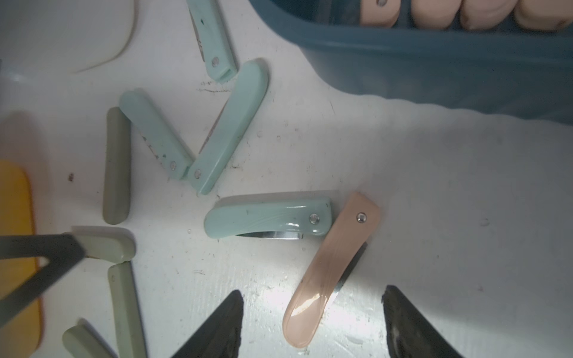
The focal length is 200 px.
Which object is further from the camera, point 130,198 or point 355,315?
point 130,198

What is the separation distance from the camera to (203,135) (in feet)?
0.522

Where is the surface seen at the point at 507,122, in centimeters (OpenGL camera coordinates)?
(11.0, 3.0, -10.3)

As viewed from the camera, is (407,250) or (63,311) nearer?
(407,250)

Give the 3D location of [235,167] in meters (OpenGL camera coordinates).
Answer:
(-0.044, 0.011, -0.150)

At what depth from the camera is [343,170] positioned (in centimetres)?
12.6

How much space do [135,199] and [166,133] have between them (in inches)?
2.54

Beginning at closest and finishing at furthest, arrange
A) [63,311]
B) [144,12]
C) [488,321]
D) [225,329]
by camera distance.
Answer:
[225,329] < [488,321] < [144,12] < [63,311]

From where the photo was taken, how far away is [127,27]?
7.30 inches

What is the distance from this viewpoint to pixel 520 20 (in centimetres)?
9.8

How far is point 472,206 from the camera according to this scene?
10.7 cm

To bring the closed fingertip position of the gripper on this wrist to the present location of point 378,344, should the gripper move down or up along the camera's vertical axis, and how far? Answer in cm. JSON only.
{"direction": "down", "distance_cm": 3.6}

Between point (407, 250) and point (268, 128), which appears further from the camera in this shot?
point (268, 128)

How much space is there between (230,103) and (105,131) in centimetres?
14.7

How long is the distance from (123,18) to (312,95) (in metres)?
0.201

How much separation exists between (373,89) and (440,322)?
0.406 ft

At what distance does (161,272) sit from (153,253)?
1.7 cm

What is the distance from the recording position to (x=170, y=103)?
6.68 inches

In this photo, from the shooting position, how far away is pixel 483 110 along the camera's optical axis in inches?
4.11

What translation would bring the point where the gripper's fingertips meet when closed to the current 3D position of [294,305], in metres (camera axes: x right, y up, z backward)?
(-0.005, -0.021, -0.033)

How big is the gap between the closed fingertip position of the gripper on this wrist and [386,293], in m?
0.038

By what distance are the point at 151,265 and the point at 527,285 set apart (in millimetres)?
252

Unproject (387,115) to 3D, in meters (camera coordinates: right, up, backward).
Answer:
(0.056, 0.038, -0.120)

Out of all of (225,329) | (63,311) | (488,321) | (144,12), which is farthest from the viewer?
(63,311)

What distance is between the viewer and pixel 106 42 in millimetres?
193

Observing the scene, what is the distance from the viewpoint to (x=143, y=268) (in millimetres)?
176

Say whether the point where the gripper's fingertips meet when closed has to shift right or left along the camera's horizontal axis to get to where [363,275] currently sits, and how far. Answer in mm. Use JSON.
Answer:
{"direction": "right", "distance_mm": 37}
